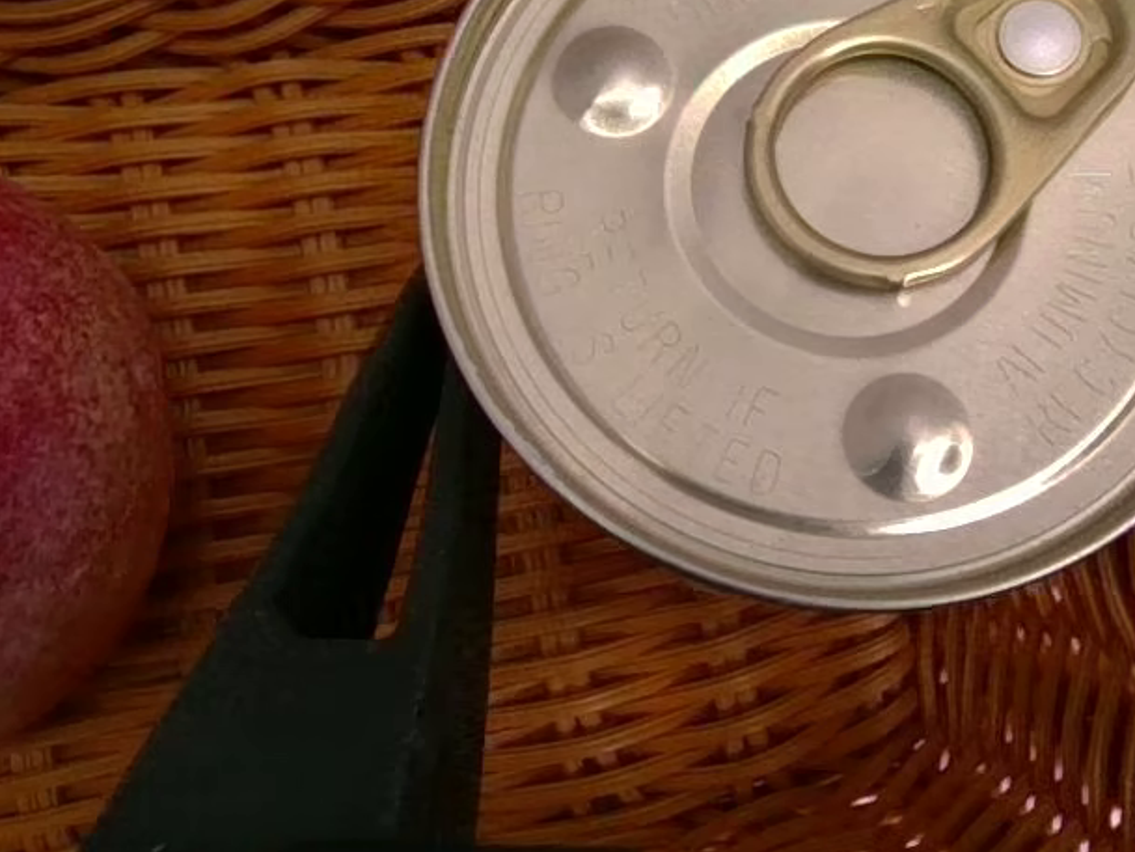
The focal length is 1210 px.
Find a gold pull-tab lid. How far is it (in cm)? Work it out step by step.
Pixel: (1029, 25)
Opposite edges: (858, 15), (1036, 193)
Size in the image = √((1036 − 858)² + (193 − 15)²) = 252 px
Actual size ≈ 1.9 cm
Depth = focal length × actual size ÷ size in the image = 1210 × 1.9 ÷ 252 = 9.1 cm
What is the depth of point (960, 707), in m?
0.173
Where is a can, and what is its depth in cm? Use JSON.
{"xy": [854, 174], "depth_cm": 9.3}
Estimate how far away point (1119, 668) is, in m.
0.138
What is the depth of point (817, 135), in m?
0.094
